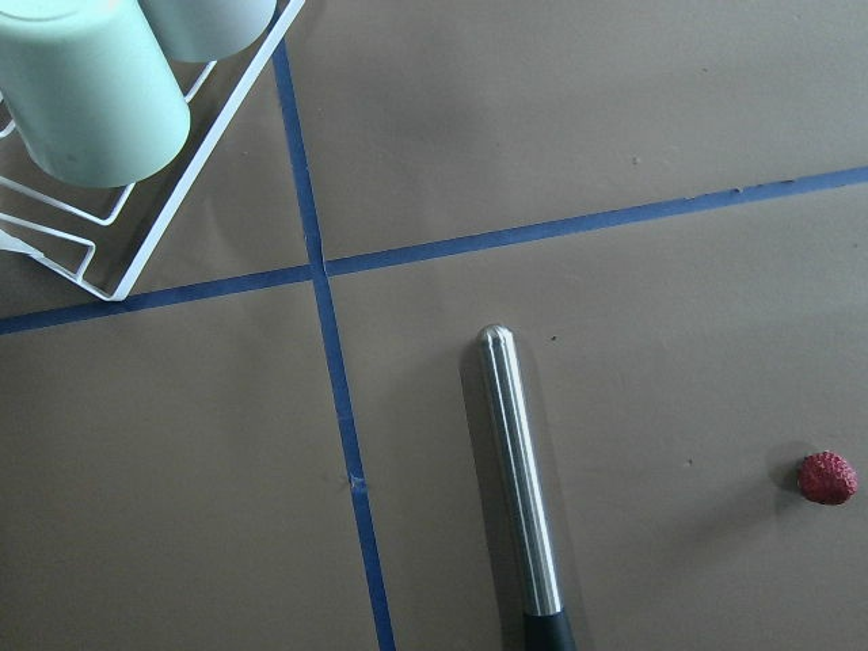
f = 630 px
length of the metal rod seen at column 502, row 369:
17.4 centimetres.
